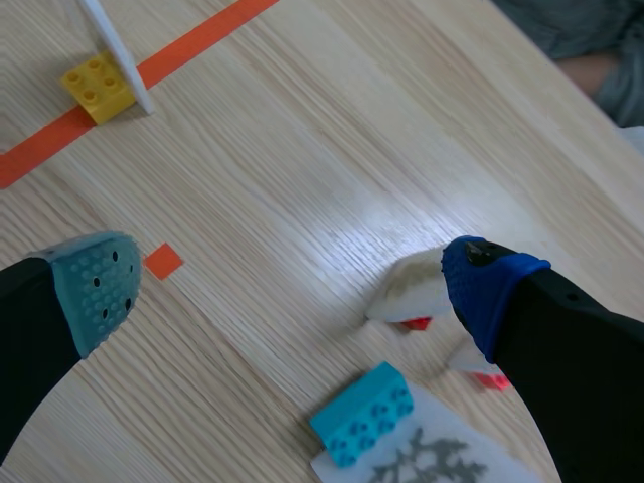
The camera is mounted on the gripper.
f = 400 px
direct distance the white card near (410, 291)–the grey-leaf card near (429, 463) (cm):
10.2
depth of the teal brick near (363, 412) (cm):
24.3
the white card near (410, 291) depth from viewpoint (cm):
25.0
the grey-leaf card near (429, 463) camera distance (cm):
23.2
sensor-to-spot at pixel (598, 316) distance (cm):
6.7
the spot at pixel (307, 88) depth estimate (cm):
32.6
